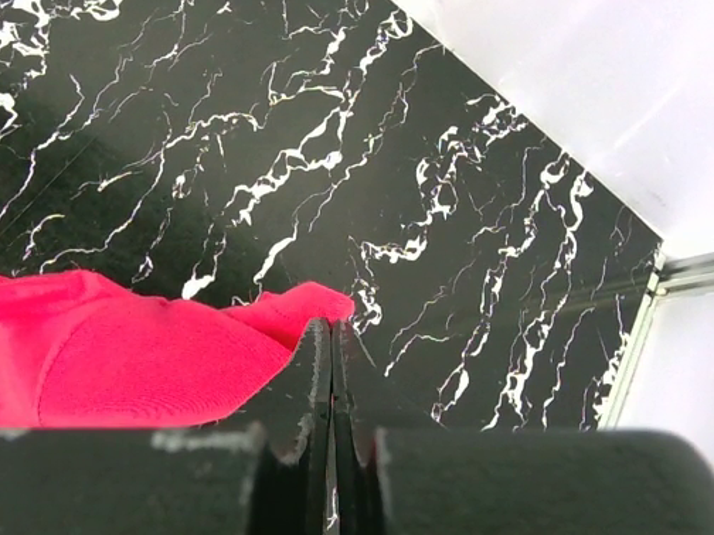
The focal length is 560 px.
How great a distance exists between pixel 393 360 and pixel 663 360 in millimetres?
325

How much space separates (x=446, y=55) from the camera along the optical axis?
55.8 cm

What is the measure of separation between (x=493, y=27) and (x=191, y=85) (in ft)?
0.923

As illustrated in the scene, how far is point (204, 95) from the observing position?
0.447 meters

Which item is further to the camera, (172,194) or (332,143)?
(332,143)

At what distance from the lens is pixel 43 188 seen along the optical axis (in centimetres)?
38.5

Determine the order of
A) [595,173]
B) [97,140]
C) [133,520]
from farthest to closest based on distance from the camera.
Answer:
[595,173] → [97,140] → [133,520]

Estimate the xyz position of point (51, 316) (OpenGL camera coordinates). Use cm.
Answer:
(-17.8, -2.9, -31.6)

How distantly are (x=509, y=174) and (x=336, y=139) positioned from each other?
0.186 metres

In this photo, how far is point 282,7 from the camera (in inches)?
19.41

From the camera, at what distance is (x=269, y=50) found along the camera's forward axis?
0.480 meters

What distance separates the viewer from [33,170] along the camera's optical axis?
0.385 metres

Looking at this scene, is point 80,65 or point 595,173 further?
point 595,173

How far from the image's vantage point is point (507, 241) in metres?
0.541

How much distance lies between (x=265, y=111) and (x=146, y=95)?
0.096 m

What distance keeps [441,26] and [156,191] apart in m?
0.322

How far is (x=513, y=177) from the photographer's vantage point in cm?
56.0

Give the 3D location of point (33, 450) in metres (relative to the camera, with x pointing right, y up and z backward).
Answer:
(-0.020, -0.011, -0.033)

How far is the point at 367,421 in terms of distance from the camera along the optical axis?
83 mm

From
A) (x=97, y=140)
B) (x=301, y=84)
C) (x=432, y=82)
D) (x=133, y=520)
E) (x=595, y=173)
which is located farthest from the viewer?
(x=595, y=173)

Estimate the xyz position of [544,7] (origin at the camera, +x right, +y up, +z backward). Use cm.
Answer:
(16.0, 22.2, -47.4)

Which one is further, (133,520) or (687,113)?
(687,113)

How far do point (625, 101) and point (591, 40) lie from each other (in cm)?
7.0
